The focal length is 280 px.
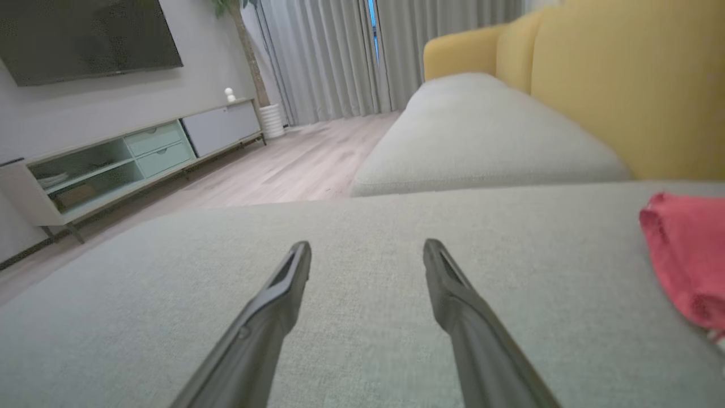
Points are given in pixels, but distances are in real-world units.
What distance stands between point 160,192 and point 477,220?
2541mm

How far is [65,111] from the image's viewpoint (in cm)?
166.3

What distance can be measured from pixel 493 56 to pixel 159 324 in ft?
8.826

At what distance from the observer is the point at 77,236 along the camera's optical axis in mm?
1522

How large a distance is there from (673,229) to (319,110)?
12.993 ft

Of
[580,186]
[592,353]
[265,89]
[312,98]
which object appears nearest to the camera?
[592,353]

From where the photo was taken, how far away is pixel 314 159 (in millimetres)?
2149

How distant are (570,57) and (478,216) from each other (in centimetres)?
83.8

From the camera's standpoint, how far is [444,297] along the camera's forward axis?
0.083 m

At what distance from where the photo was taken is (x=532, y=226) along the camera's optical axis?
281mm

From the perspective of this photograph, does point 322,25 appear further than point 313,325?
Yes

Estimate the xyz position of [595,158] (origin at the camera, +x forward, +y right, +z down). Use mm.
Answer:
(492, 420, -123)

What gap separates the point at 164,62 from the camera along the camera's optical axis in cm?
220.6

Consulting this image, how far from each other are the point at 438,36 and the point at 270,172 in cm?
240.2

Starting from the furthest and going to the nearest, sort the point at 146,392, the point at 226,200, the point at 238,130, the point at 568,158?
1. the point at 238,130
2. the point at 226,200
3. the point at 568,158
4. the point at 146,392

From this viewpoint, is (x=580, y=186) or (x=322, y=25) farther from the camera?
(x=322, y=25)

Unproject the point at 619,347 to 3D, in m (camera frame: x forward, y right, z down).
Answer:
(0.162, 0.156, 0.073)

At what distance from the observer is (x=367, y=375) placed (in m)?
0.179

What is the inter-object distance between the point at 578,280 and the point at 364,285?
16.9 cm

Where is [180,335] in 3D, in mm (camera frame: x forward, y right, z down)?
(241, -160, 96)

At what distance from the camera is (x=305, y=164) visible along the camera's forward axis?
6.836ft

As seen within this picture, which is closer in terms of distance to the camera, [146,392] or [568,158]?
[146,392]

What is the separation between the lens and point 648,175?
0.468 m
